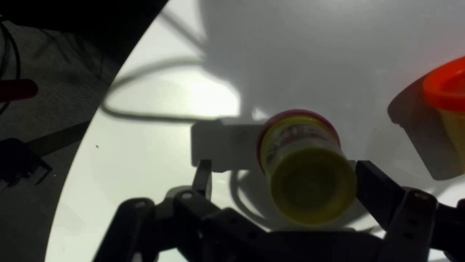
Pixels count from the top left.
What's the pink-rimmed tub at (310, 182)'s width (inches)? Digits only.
1.4
